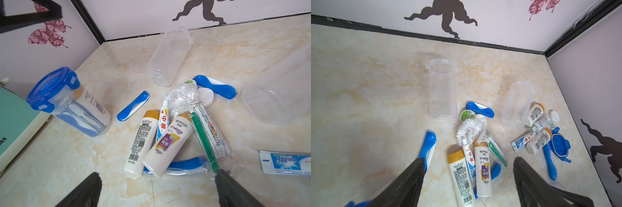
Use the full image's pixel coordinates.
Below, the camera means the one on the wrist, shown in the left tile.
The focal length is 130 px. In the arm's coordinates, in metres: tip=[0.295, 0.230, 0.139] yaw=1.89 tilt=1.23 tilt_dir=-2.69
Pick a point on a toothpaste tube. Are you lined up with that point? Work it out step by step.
Toothpaste tube: at (163, 122)
Spot straight below the gripper: (187, 203)
Error right in the picture ≈ -0.026 m
Error up in the picture ≈ 0.120 m
Picture right, in the arm's axes = (cos(yaw), sin(yaw)) = (cos(1.89), sin(1.89)) = (-0.314, 0.949)
Picture up, in the arm's axes = (-sin(yaw), cos(yaw)) = (-0.949, -0.314)
Move = error right × picture right + error up × picture up = -0.026 × (-0.314, 0.949) + 0.120 × (-0.949, -0.314) = (-0.106, -0.062) m
Goal = tip + move = (0.295, 0.230) + (-0.106, -0.062) = (0.189, 0.168) m
Distance to move = √((-0.106)² + (-0.062)²) = 0.123 m
Lined up (within 0.02 m)? 0.123 ≥ 0.02, so no
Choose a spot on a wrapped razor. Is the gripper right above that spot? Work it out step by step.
Wrapped razor: at (205, 142)
Spot straight below the gripper: (187, 203)
Error right in the picture ≈ 0.042 m
Error up in the picture ≈ 0.068 m
Picture right, in the arm's axes = (cos(yaw), sin(yaw)) = (cos(1.89), sin(1.89)) = (-0.314, 0.949)
Picture up, in the arm's axes = (-sin(yaw), cos(yaw)) = (-0.949, -0.314)
Move = error right × picture right + error up × picture up = 0.042 × (-0.314, 0.949) + 0.068 × (-0.949, -0.314) = (-0.078, 0.019) m
Goal = tip + move = (0.295, 0.230) + (-0.078, 0.019) = (0.217, 0.249) m
Distance to move = √((-0.078)² + 0.019²) = 0.080 m
Lined up (within 0.02 m)? 0.080 ≥ 0.02, so no
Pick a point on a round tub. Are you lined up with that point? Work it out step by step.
Round tub: at (206, 96)
Spot straight below the gripper: (187, 203)
Error right in the picture ≈ 0.065 m
Error up in the picture ≈ 0.166 m
Picture right, in the arm's axes = (cos(yaw), sin(yaw)) = (cos(1.89), sin(1.89)) = (-0.314, 0.949)
Picture up, in the arm's axes = (-sin(yaw), cos(yaw)) = (-0.949, -0.314)
Move = error right × picture right + error up × picture up = 0.065 × (-0.314, 0.949) + 0.166 × (-0.949, -0.314) = (-0.178, 0.010) m
Goal = tip + move = (0.295, 0.230) + (-0.178, 0.010) = (0.117, 0.240) m
Distance to move = √((-0.178)² + 0.010²) = 0.178 m
Lined up (within 0.02 m)? 0.178 ≥ 0.02, so no
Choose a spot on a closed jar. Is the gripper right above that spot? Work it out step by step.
Closed jar: at (67, 103)
Spot straight below the gripper: (187, 203)
Error right in the picture ≈ -0.181 m
Error up in the picture ≈ 0.132 m
Picture right, in the arm's axes = (cos(yaw), sin(yaw)) = (cos(1.89), sin(1.89)) = (-0.314, 0.949)
Picture up, in the arm's axes = (-sin(yaw), cos(yaw)) = (-0.949, -0.314)
Move = error right × picture right + error up × picture up = -0.181 × (-0.314, 0.949) + 0.132 × (-0.949, -0.314) = (-0.068, -0.213) m
Goal = tip + move = (0.295, 0.230) + (-0.068, -0.213) = (0.227, 0.017) m
Distance to move = √((-0.068)² + (-0.213)²) = 0.224 m
Lined up (within 0.02 m)? 0.224 ≥ 0.02, so no
